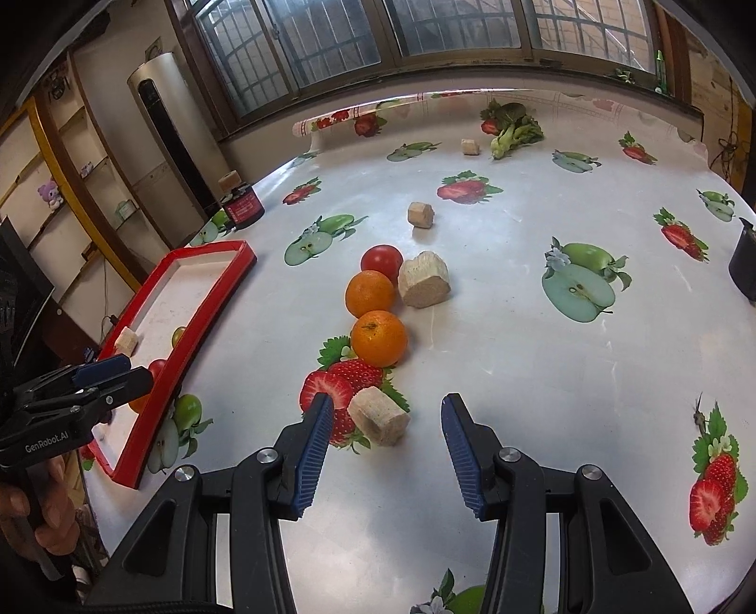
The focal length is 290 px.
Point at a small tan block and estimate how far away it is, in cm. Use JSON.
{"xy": [378, 416], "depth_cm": 14.2}
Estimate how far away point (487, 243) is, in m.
0.233
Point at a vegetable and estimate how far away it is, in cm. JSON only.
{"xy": [513, 128], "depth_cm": 34.6}
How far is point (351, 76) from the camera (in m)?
1.092
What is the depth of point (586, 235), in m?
0.210
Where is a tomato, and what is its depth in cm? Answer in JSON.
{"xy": [382, 260], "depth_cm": 21.2}
